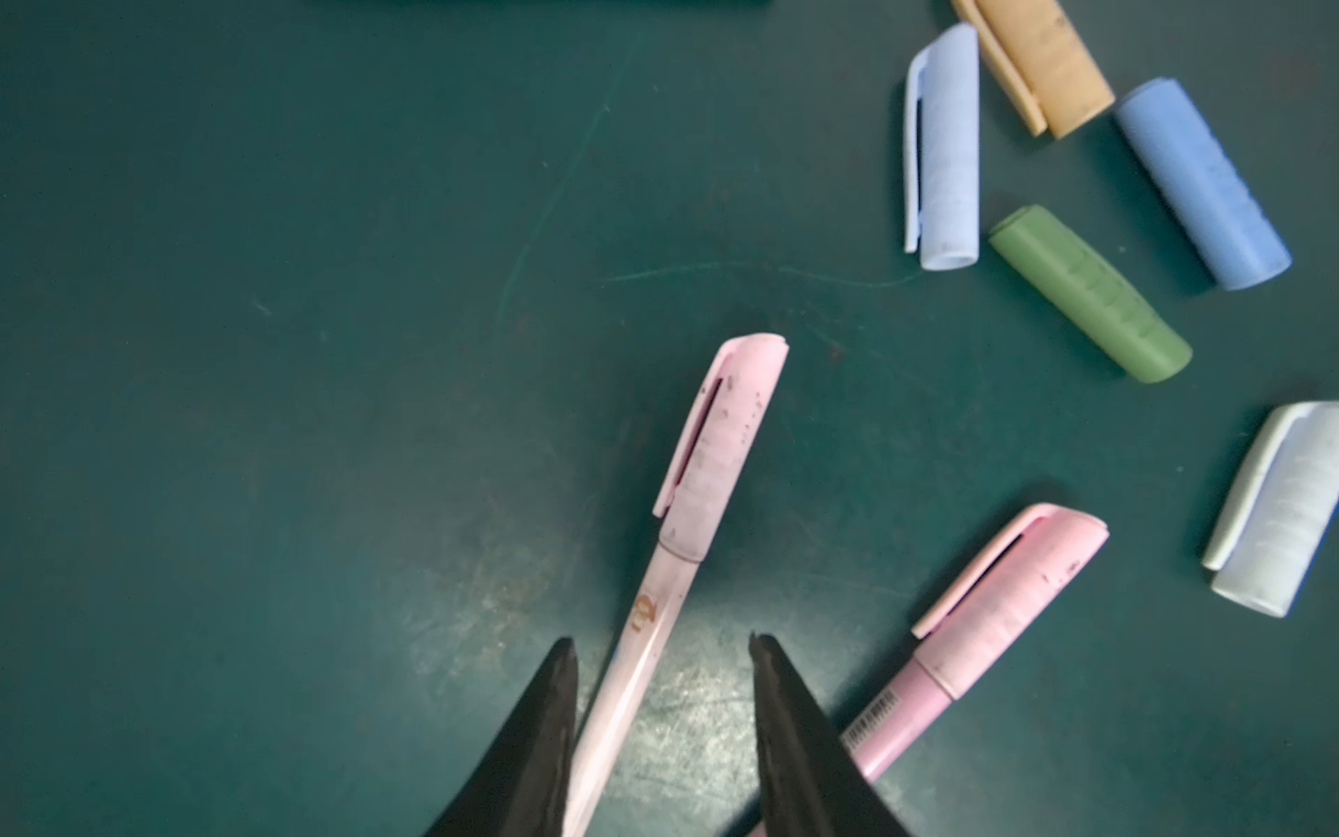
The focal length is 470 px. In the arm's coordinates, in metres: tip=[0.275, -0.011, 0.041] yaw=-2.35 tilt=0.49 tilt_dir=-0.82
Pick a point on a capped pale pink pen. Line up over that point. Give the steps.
Capped pale pink pen: at (713, 441)
Going straight down, the gripper lands at: (654, 618)
Gap right in the image ≈ 0.014 m
Gap up in the image ≈ 0.042 m
Image right, in the arm's axes = (cos(yaw), sin(yaw)) = (cos(-2.35), sin(-2.35)) = (-0.703, -0.711)
Image up, in the arm's axes = (-sin(yaw), cos(yaw)) = (0.711, -0.703)
Move = gap right × image right + gap up × image up = 0.014 × (-0.703, -0.711) + 0.042 × (0.711, -0.703) = (0.020, -0.039) m
New position = tip + move = (0.275, -0.011) + (0.020, -0.039) = (0.295, -0.050) m
Distance to move = √(0.020² + (-0.039)²) = 0.044 m
Lined up to begin with (within 0.02 m)? 0.044 ≥ 0.02, so no
